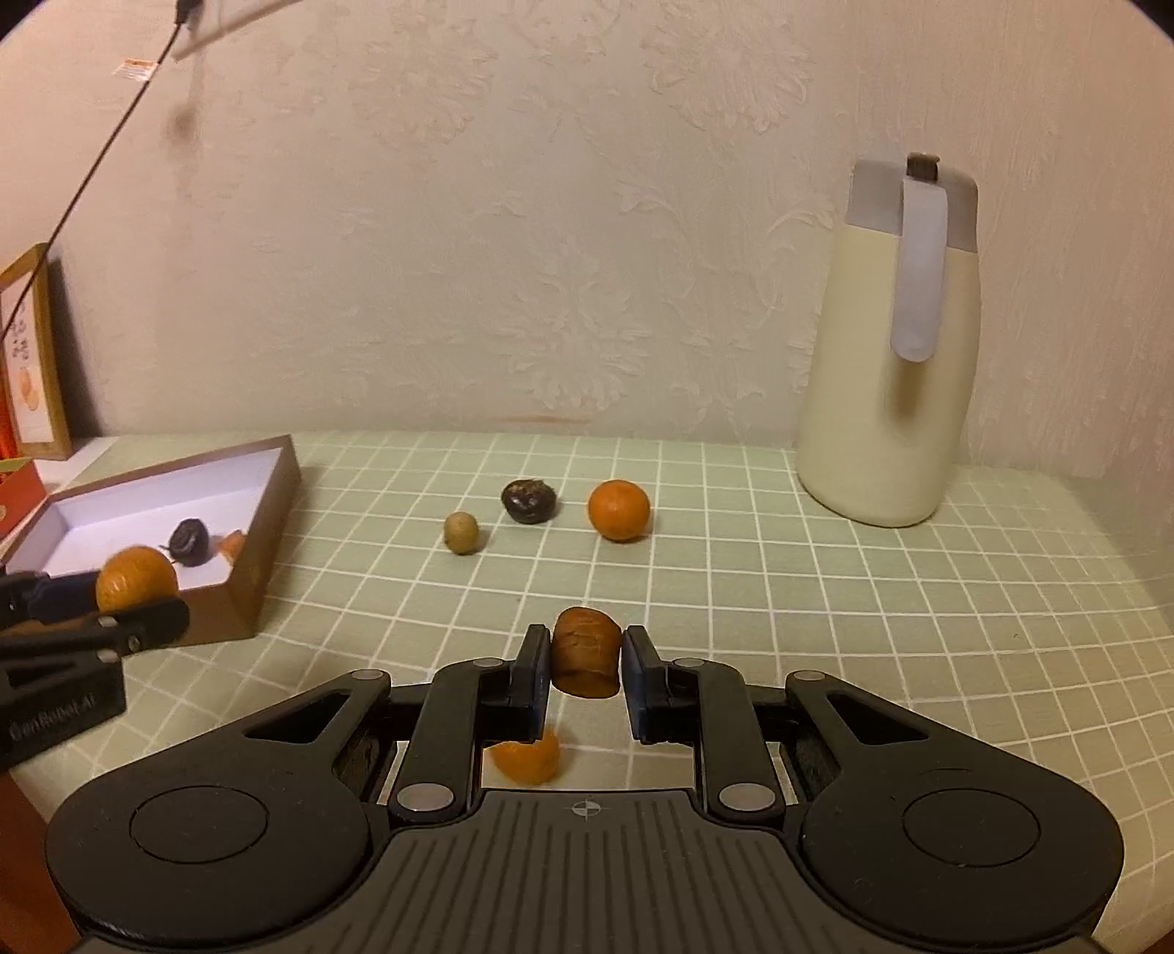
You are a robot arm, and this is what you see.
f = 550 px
In a depth image where larger numbers mean farther from the camera, which would have the smaller value, the small orange fruit at (x=617, y=508) or the small brown fruit at (x=585, y=647)? Answer: the small brown fruit
Rotating the picture 90 degrees counterclockwise, which would sit farther left, the dark fruit at (x=527, y=498) or the small brown fruit at (x=585, y=647)? Answer: the dark fruit
